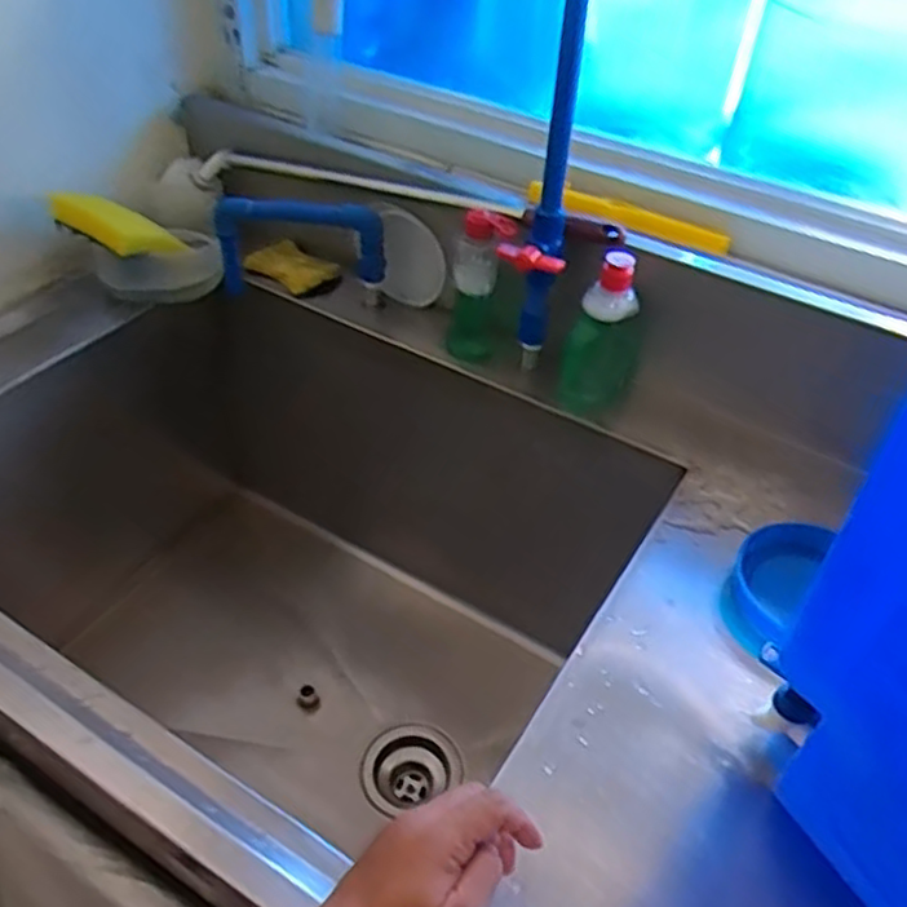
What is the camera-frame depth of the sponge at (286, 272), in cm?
98.8
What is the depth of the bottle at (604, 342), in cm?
81.0
